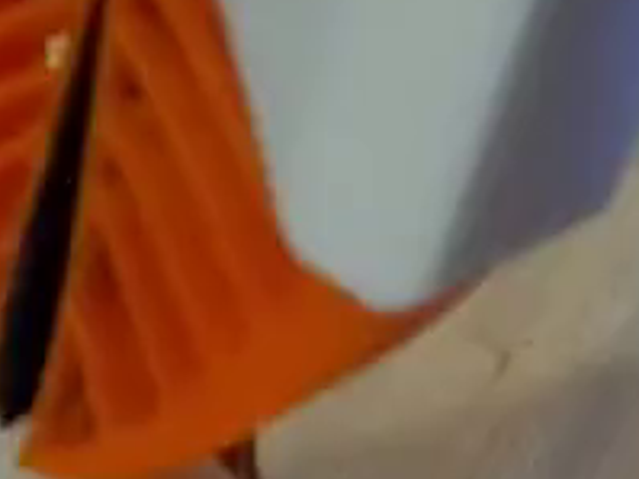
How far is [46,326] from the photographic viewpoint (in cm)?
14.5

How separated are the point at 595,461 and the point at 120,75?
0.27 meters

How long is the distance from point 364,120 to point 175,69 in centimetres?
3.0

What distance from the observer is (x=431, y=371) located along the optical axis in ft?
1.25

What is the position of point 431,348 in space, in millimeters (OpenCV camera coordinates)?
(36, 35, 388)

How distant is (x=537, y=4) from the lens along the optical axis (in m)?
0.09

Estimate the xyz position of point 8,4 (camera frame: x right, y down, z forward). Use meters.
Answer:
(-0.039, -0.029, 0.141)

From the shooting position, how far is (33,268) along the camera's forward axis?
142 millimetres

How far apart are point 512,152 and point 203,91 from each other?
0.04 meters

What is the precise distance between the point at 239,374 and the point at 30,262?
0.117 feet

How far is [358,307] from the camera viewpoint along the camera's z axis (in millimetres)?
109

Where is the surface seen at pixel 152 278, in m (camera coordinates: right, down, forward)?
(-0.018, 0.004, 0.128)

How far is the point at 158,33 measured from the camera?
0.12m

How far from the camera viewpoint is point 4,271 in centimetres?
14.7

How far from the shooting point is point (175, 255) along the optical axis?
12.2 centimetres

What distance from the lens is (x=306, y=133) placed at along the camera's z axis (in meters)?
0.10
